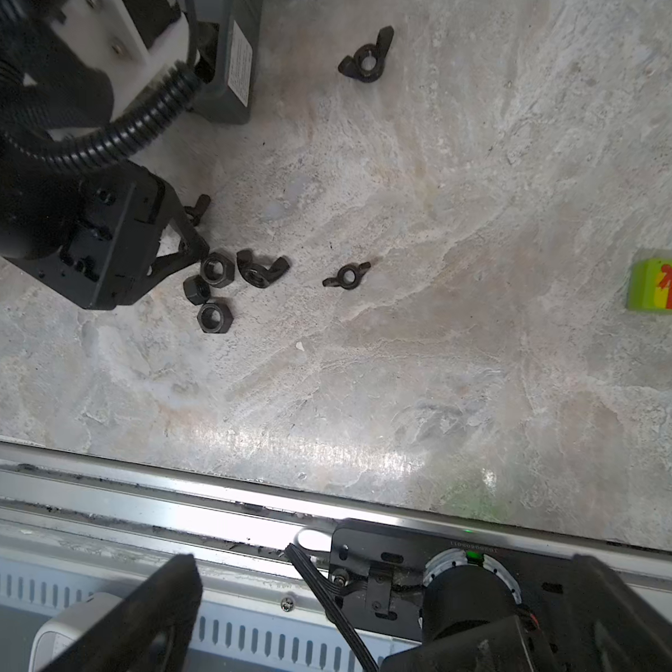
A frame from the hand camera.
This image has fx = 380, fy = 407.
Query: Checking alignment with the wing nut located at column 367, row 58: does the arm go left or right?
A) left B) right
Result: A
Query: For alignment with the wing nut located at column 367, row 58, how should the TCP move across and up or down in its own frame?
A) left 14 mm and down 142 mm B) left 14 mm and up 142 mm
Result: B
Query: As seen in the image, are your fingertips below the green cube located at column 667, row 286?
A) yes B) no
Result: A
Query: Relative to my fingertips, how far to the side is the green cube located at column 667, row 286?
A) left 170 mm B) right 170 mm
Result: B
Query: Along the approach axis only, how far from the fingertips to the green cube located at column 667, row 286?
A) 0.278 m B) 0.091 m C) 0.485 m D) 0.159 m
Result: D
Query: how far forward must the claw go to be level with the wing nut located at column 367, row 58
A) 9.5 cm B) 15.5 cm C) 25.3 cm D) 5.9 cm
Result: C
